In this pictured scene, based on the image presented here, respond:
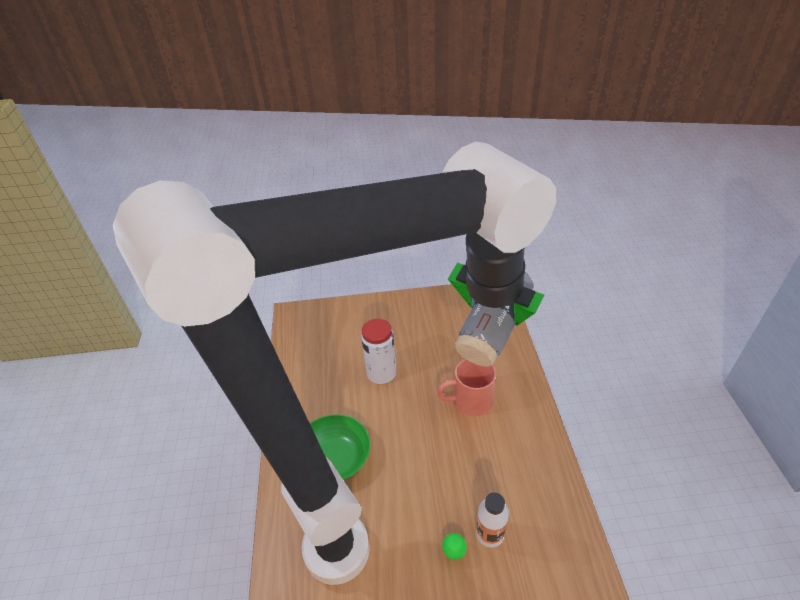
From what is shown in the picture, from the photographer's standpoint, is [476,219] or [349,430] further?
[349,430]

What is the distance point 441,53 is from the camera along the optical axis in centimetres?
329.1

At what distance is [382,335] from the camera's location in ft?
3.49

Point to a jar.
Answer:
(379, 351)

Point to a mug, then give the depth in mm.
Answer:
[470,396], 1045 mm

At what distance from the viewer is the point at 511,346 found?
1.21 m

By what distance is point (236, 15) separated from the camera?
3.33 metres

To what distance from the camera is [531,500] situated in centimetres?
95.9

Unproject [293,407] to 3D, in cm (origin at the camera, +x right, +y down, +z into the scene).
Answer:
(-11.4, 11.5, 58.9)

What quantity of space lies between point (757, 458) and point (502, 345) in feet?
4.87

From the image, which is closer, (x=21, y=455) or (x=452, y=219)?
(x=452, y=219)

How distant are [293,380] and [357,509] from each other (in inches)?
17.92

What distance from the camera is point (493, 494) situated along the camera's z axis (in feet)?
2.79

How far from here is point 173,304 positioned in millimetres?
405

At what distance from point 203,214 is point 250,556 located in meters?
1.47

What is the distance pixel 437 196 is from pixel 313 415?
72.2 centimetres

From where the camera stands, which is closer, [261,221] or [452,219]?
[261,221]

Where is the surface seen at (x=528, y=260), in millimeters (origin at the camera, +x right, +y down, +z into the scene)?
(584, -180, 2494)

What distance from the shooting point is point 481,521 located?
2.827ft
